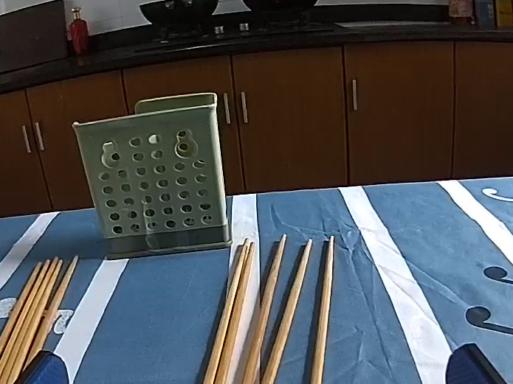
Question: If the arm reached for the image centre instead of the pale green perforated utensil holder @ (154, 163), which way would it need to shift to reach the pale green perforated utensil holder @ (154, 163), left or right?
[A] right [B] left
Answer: [B]

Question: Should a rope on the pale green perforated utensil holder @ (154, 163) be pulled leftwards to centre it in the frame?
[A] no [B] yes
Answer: [A]

